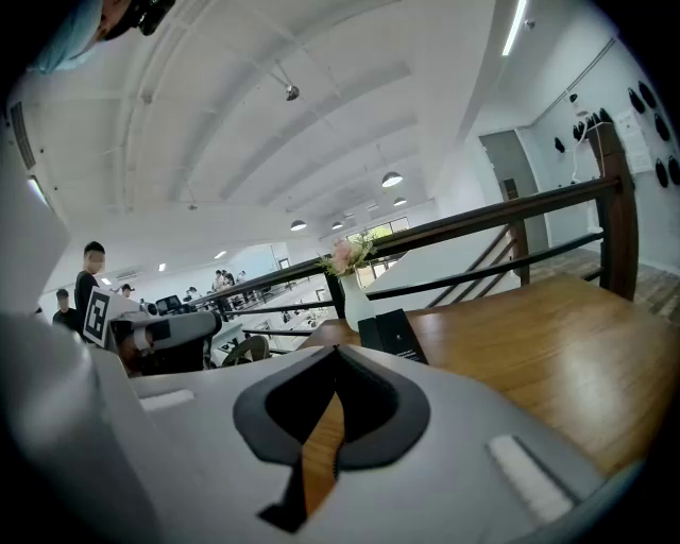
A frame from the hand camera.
Which of the spot at (214, 320) or the spot at (288, 189) is the shorter distance from the camera? the spot at (214, 320)
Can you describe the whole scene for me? The fisheye view shows a bright white room with a curved-looking ceiling, hanging lamps and a dark railing beside a wooden table. A small floral arrangement stands on the table by the railing, and people are visible on the left and in the background. Part of a gripper fills the bottom of the view.
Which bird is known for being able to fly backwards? The hummingbird can fly backwards.
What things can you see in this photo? There is a wooden table, a white vase of flowers, a dark box-like item, a railing, hanging lamps, a robotic gripper and several people.
From this vantage point, how far off is the spot at (299, 188)? Use m. around 5.57 metres
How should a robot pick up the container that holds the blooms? It should grip the body gently and keep it upright, so it doesn't tip over or crush the blooms.
distance from camera to the vase at (351, 303)? Use m. around 0.59 metres
Going by depth from the camera, is the spot at (286, 139) the nearer one relative to the spot at (189, 277)? (yes/no) yes
